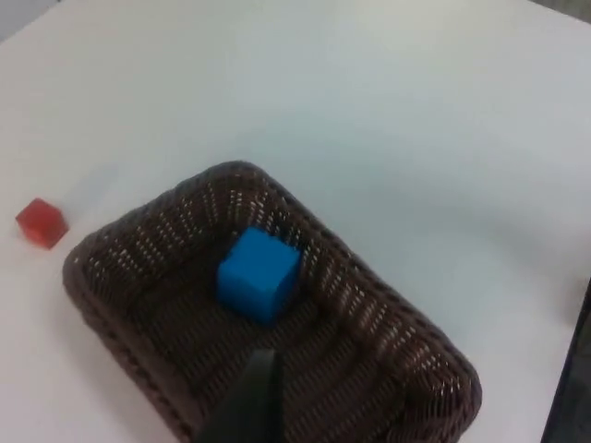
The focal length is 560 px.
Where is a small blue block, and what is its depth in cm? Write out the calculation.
Pixel: (257, 276)
Edge pixels: (237, 310), (276, 239)
Size in the image = sqrt((276 - 237)**2 + (310 - 239)**2) = 81 px
Actual size ~ 6.9 cm
Distance = focal length * actual size / size in the image = 560 * 6.9 / 81 = 47.7 cm
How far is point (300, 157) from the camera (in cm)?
60.6
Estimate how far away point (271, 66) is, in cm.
68.7
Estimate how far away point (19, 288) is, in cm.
49.6
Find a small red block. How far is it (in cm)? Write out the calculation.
Pixel: (42, 221)
Edge pixels: (26, 207), (58, 239)
Size in the image = sqrt((58 - 26)**2 + (239 - 207)**2) = 45 px
Actual size ~ 4.0 cm
Distance = focal length * actual size / size in the image = 560 * 4.0 / 45 = 49.8 cm
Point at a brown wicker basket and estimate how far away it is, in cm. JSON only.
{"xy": [374, 374], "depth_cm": 46.3}
